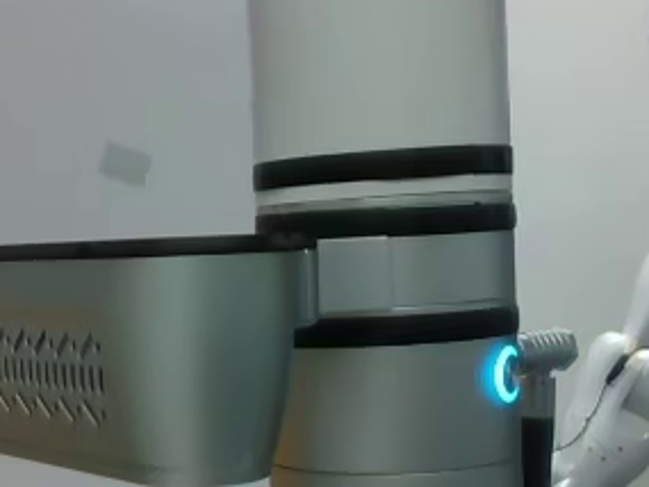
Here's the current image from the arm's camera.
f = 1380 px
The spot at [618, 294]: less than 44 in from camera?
no

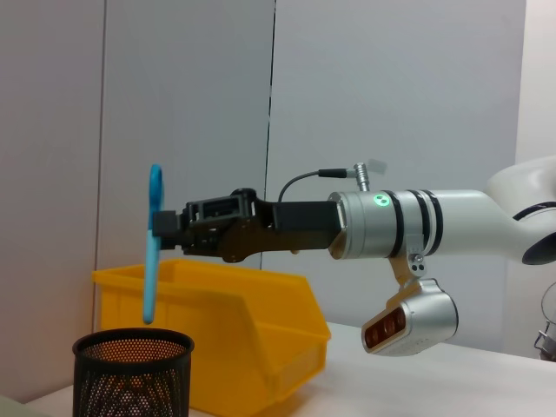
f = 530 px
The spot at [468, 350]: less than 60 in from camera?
yes

